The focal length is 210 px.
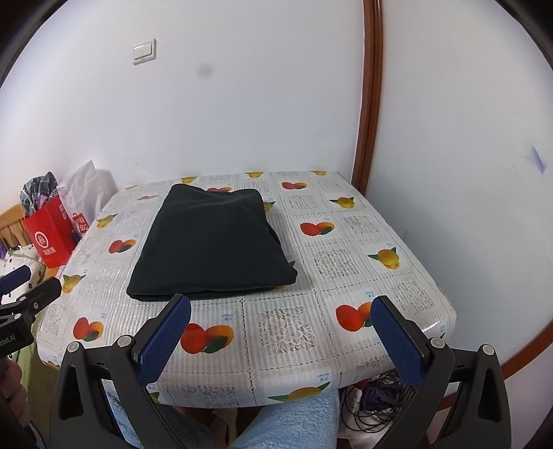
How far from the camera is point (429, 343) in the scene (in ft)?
0.201

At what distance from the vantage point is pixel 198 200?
461mm

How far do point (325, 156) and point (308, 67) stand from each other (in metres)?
0.351

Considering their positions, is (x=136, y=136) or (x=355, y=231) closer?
(x=355, y=231)

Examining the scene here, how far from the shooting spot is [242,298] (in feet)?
1.099

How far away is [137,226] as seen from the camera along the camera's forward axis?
0.480m

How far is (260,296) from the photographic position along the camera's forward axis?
340 mm

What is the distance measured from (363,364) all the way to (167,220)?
1.430 ft

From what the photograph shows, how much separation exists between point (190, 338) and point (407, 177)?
0.700m

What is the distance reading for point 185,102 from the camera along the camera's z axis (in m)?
0.564

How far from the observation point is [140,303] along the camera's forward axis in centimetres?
30.4

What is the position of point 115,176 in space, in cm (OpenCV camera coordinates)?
(-65.3, -23.5, 64.5)

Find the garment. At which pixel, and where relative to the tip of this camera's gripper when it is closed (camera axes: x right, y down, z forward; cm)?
(211, 242), offset (-11.7, -2.5, 22.1)

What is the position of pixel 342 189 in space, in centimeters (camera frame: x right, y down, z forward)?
(20.8, -15.1, 68.0)

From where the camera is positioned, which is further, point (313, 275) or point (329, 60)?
point (329, 60)

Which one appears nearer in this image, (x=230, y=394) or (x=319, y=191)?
(x=230, y=394)

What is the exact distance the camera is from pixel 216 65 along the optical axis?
0.511 m

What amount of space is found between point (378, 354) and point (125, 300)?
43.4cm
